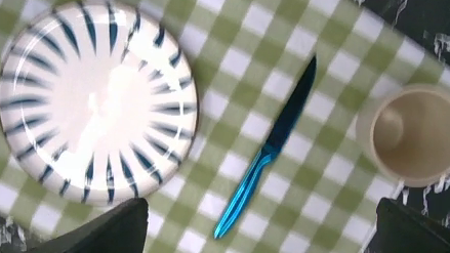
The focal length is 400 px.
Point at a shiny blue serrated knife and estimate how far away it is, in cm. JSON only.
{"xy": [292, 110], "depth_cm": 41.8}
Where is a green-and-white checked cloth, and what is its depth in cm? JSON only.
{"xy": [248, 15], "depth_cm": 40.4}
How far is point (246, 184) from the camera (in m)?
0.425
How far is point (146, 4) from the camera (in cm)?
40.4
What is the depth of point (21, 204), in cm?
42.7
